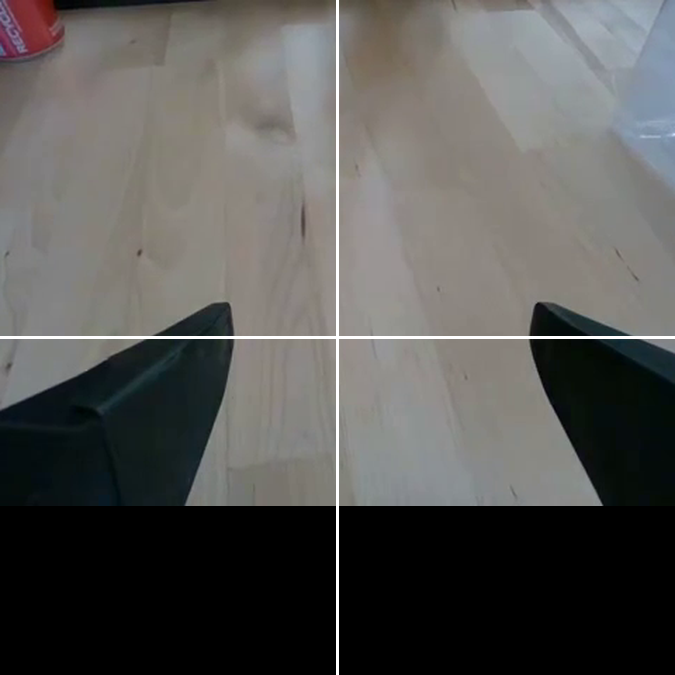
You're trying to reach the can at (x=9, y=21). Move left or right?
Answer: left
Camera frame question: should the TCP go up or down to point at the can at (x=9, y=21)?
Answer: up
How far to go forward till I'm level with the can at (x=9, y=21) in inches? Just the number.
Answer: 10.6
